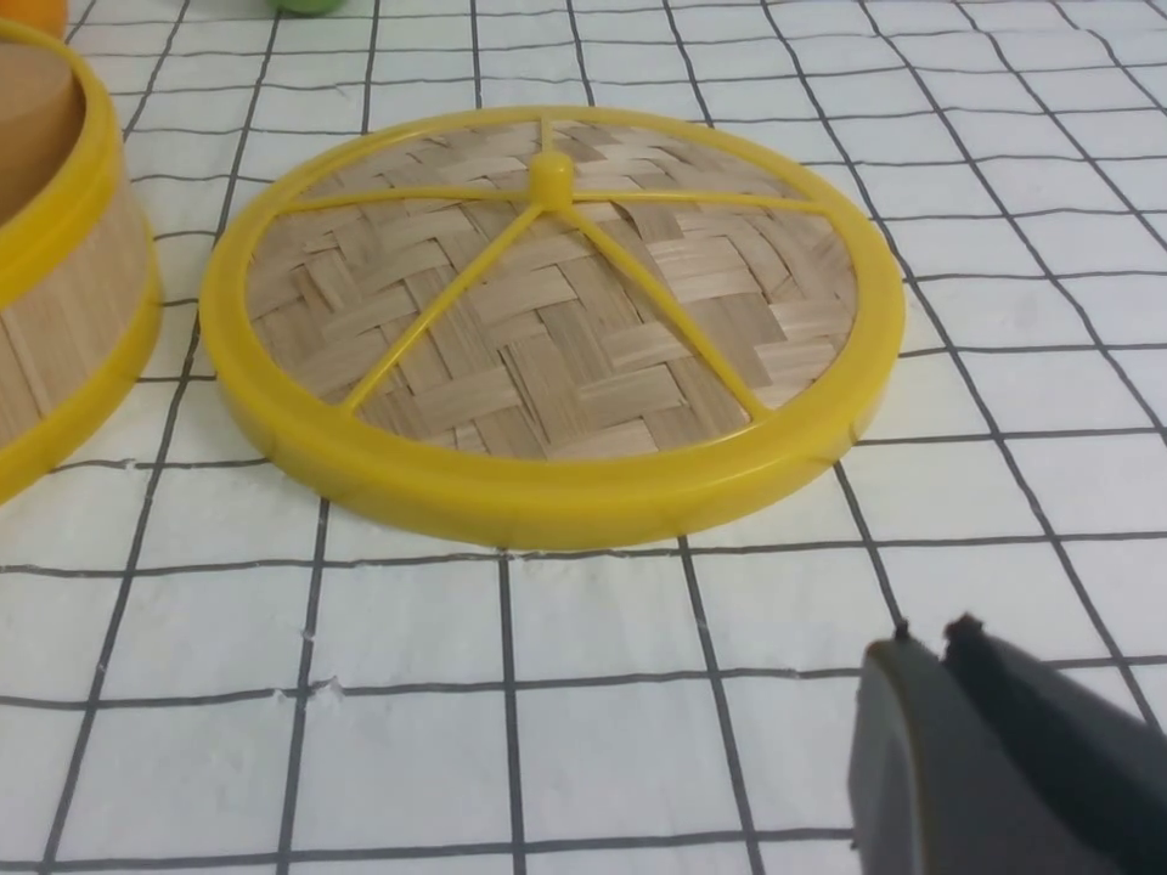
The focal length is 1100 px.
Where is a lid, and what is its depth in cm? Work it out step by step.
Position in the image: (652, 320)
Edge pixels: (246, 289), (856, 289)
Size in the image = 856 − 246 = 610 px
Physical size ≈ 18.7 cm
Depth = focal length × physical size / size in the image = 1100 × 18.7 / 610 = 33.7 cm
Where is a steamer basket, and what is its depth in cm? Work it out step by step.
Position in the image: (554, 301)
Edge pixels: (202, 328), (901, 328)
Size in the image = 901 − 202 = 699 px
Physical size ≈ 20.7 cm
Depth = focal length × physical size / size in the image = 1100 × 20.7 / 699 = 32.6 cm
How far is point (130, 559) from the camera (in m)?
0.289
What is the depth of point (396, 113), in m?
0.468
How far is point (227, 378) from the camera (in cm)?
31.5
